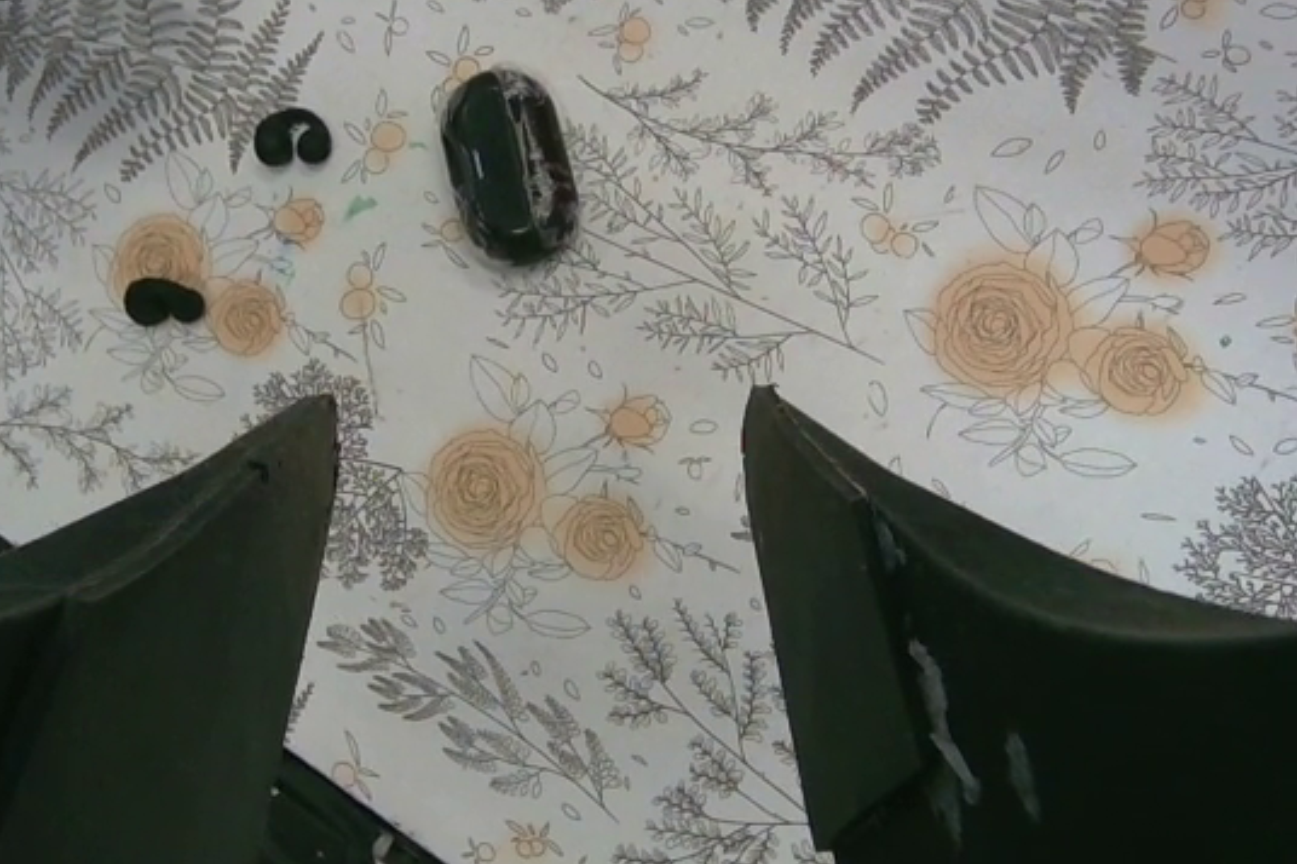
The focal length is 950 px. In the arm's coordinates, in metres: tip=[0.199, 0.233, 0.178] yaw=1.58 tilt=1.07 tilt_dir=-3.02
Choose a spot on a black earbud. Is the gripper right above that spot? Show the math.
Black earbud: at (291, 131)
Going straight down, the gripper lands at: (644, 448)
Gap right in the image ≈ -0.125 m
Gap up in the image ≈ 0.113 m
Image right, in the arm's axes = (cos(yaw), sin(yaw)) = (cos(1.58), sin(1.58)) = (-0.009, 1.000)
Image up, in the arm's axes = (-sin(yaw), cos(yaw)) = (-1.000, -0.009)
Move = gap right × image right + gap up × image up = -0.125 × (-0.009, 1.000) + 0.113 × (-1.000, -0.009) = (-0.112, -0.126) m
New position = tip + move = (0.199, 0.233) + (-0.112, -0.126) = (0.087, 0.107) m
Distance to move = √((-0.112)² + (-0.126)²) = 0.169 m
Lined up (within 0.02 m)? 0.169 ≥ 0.02, so no
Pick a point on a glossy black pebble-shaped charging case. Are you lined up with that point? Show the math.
Glossy black pebble-shaped charging case: at (506, 153)
Going straight down, the gripper lands at: (644, 448)
Gap right in the image ≈ -0.040 m
Gap up in the image ≈ 0.092 m
Image right, in the arm's axes = (cos(yaw), sin(yaw)) = (cos(1.58), sin(1.58)) = (-0.009, 1.000)
Image up, in the arm's axes = (-sin(yaw), cos(yaw)) = (-1.000, -0.009)
Move = gap right × image right + gap up × image up = -0.040 × (-0.009, 1.000) + 0.092 × (-1.000, -0.009) = (-0.092, -0.041) m
New position = tip + move = (0.199, 0.233) + (-0.092, -0.041) = (0.107, 0.192) m
Distance to move = √((-0.092)² + (-0.041)²) = 0.101 m
Lined up (within 0.02 m)? 0.101 ≥ 0.02, so no
